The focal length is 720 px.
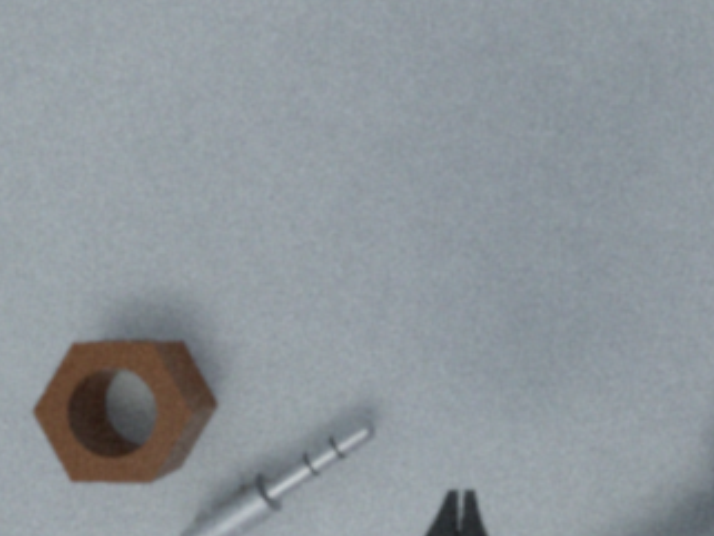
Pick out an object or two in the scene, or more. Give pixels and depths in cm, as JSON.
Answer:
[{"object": "plug", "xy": [268, 492], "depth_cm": 17.4}, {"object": "nut", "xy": [92, 428], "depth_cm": 18.2}]

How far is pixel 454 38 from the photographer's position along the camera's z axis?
0.181m

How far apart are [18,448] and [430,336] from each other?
10.8cm

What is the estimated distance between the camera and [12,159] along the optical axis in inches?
7.82

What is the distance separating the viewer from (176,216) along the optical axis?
0.190 meters

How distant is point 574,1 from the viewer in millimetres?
176

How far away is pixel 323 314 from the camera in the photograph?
0.183 m

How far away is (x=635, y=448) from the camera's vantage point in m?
0.167

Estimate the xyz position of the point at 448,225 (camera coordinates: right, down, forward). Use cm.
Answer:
(2.3, -1.0, 17.8)

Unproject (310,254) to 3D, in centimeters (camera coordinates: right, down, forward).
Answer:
(-1.1, -0.3, 18.4)

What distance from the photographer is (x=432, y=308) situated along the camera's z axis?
0.178 m

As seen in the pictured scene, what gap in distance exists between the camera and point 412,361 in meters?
0.178
